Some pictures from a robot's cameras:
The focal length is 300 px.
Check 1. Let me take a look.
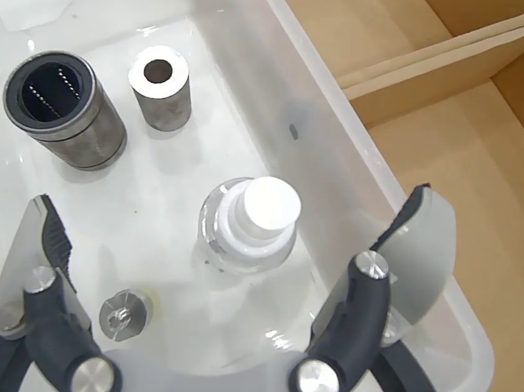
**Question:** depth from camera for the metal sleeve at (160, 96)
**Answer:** 184 mm

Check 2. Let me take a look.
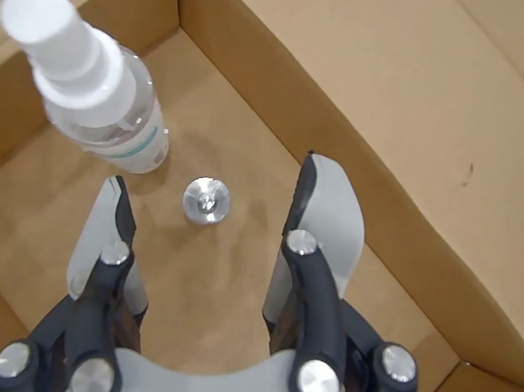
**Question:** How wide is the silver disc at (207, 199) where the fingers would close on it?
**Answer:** 31 mm

